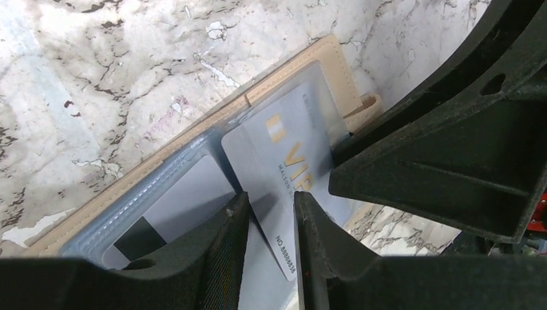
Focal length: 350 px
Operator: Tell me: the spot at (69, 92) or the spot at (341, 130), which is nearer the camera? Answer in a sentence.
Robot: Of the spot at (69, 92) and the spot at (341, 130), the one in front from the camera's view is the spot at (69, 92).
Operator: If I'm looking through this camera, how far away is the spot at (45, 95), in millimetres? Answer in a sentence.
Robot: The spot at (45, 95) has a depth from the camera of 114 mm.
Operator: Measure how far the spot at (346, 9) and the spot at (336, 77) are from each other. Use millimetres. Answer in a sentence.
Robot: distance from the spot at (346, 9) to the spot at (336, 77) is roughly 36 mm
